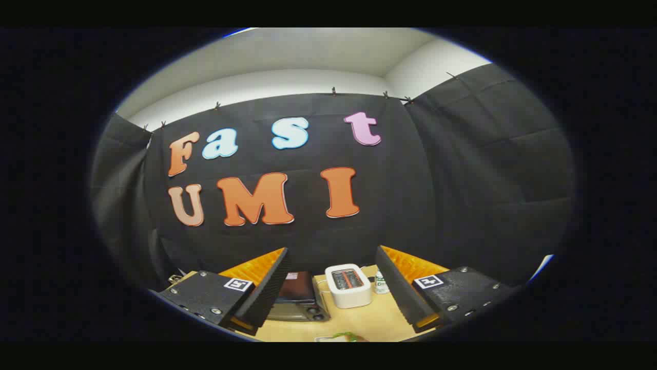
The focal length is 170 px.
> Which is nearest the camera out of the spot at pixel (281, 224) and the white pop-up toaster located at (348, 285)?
The white pop-up toaster located at (348, 285)
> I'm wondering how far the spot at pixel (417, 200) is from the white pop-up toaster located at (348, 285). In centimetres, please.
64.6 cm
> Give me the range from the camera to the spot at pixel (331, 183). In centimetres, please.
78.2 cm
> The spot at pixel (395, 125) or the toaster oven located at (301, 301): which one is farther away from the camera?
The spot at pixel (395, 125)
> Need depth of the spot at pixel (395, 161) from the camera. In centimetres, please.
85.9 cm
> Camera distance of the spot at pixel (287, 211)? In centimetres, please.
73.3 cm
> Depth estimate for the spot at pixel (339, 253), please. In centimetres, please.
76.0 cm
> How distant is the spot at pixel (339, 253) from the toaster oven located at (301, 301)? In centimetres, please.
44.4 cm
